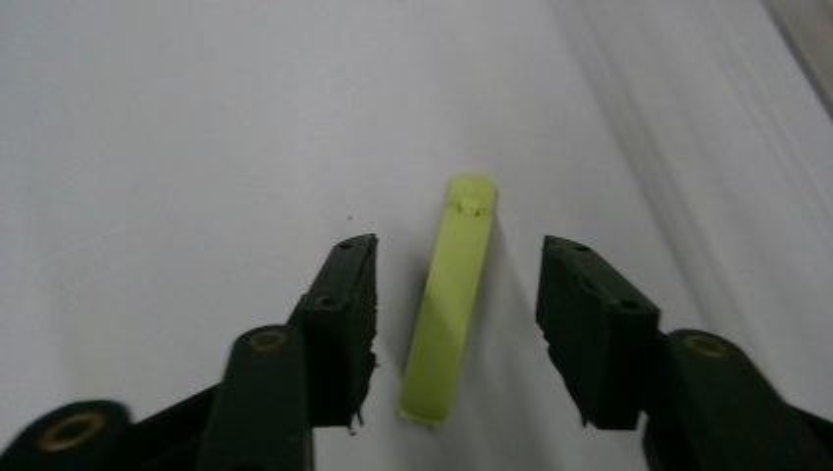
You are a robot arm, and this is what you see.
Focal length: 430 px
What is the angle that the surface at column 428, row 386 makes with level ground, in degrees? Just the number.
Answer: 3
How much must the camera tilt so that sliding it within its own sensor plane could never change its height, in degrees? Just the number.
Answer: 11
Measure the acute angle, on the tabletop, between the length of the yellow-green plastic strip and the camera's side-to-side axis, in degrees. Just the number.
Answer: 76
